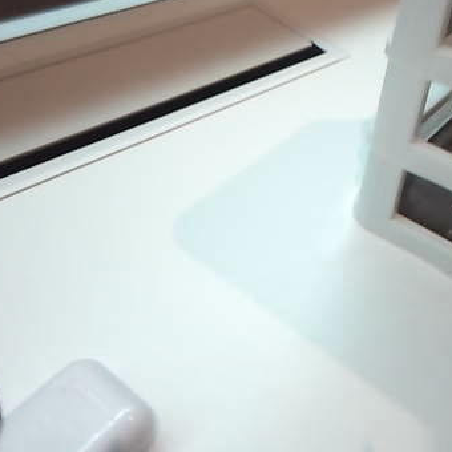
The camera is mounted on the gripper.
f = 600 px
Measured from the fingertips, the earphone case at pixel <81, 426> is 140 millimeters away.
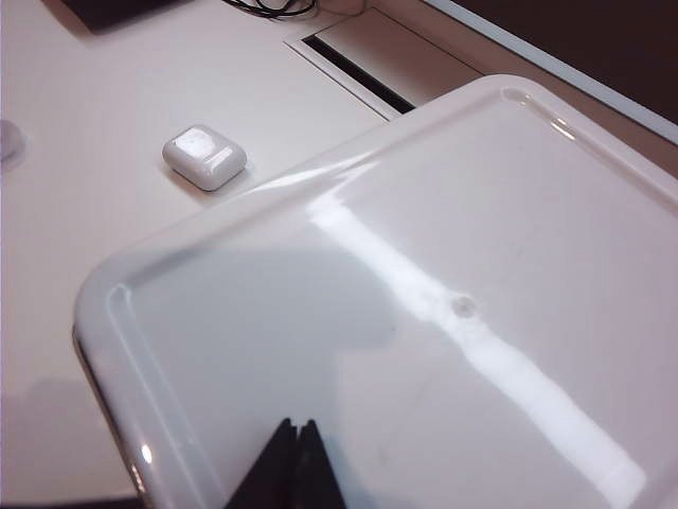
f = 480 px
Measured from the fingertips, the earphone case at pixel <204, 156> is 288 millimeters away.
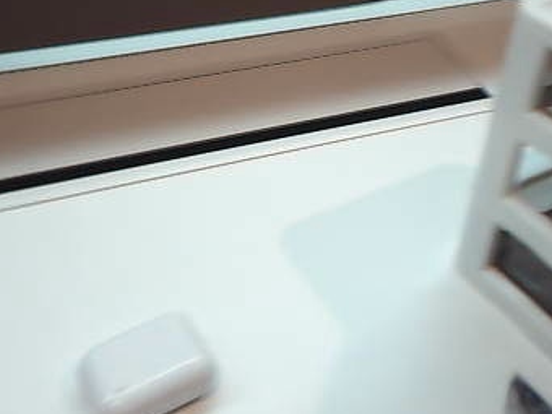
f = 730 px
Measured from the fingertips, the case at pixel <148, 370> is 243 millimeters away.
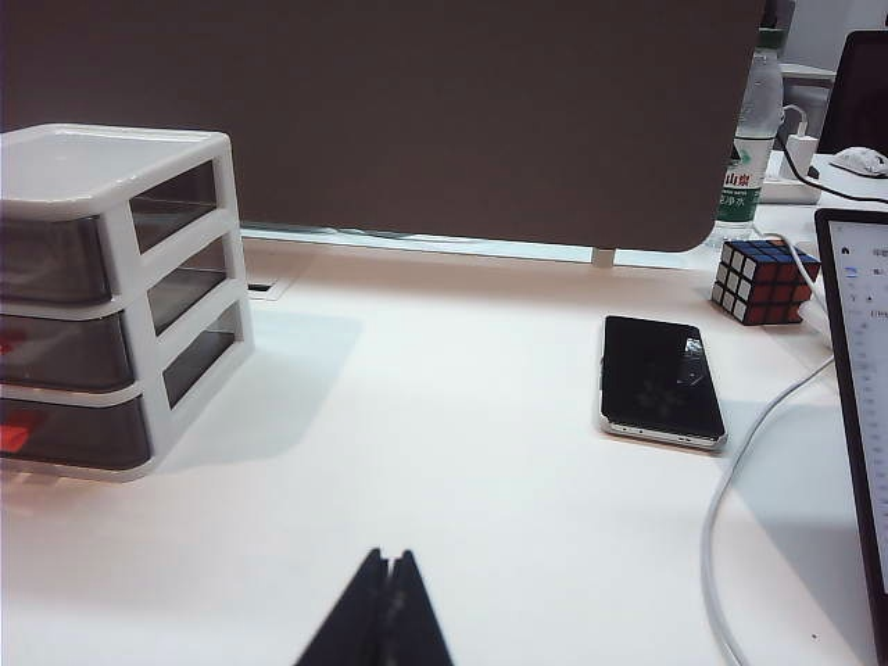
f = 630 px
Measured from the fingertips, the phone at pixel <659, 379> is 387 millimeters away.
